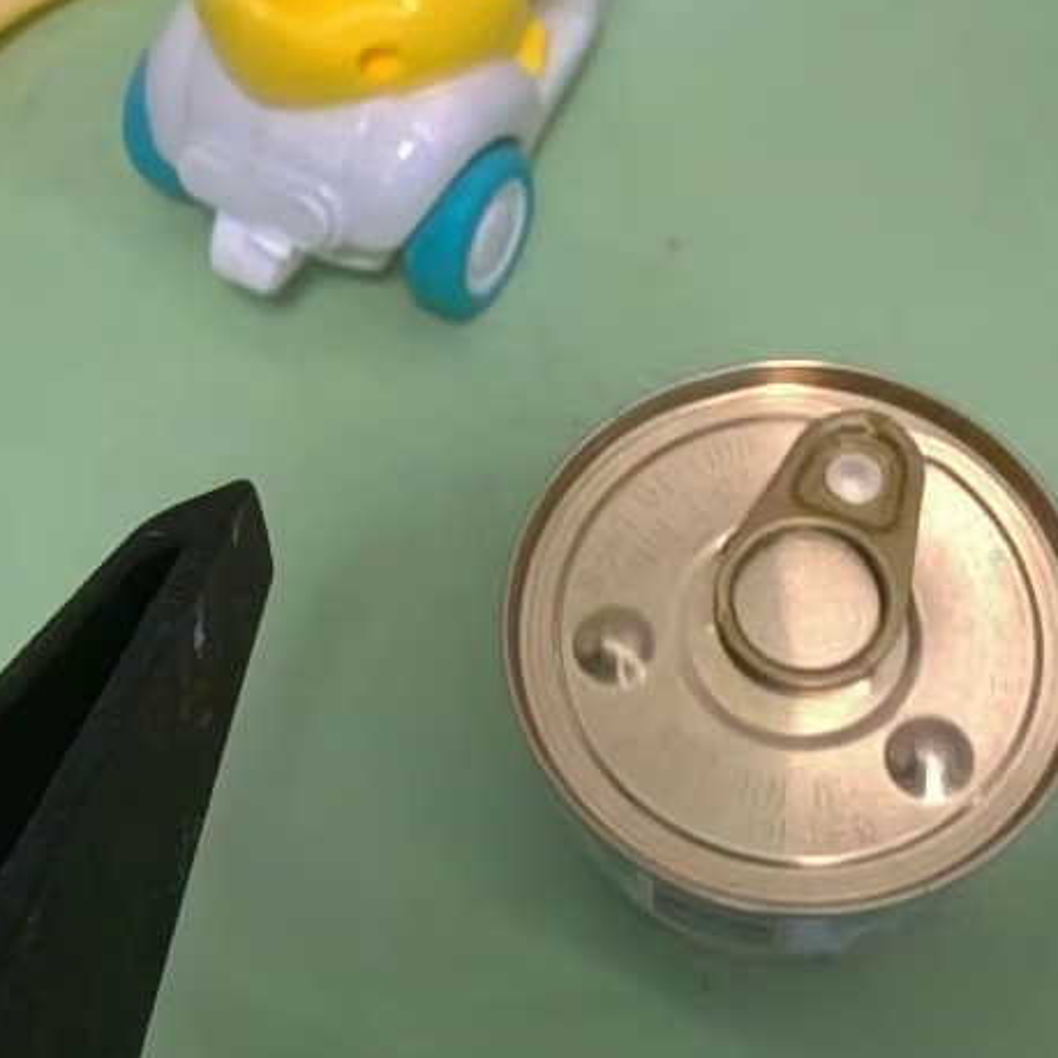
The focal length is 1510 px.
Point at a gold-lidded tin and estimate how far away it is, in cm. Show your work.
Position in the image: (800, 587)
Endpoints: (638, 402), (964, 876)
Apparent size = √((964 − 638)² + (876 − 402)²) = 575 px
True size ≈ 6.8 cm
Distance from the camera = focal length × true size ÷ apparent size = 1510 × 6.8 ÷ 575 = 17.9 cm
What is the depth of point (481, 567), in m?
0.211
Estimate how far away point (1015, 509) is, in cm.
17.4
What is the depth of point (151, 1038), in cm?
18.6
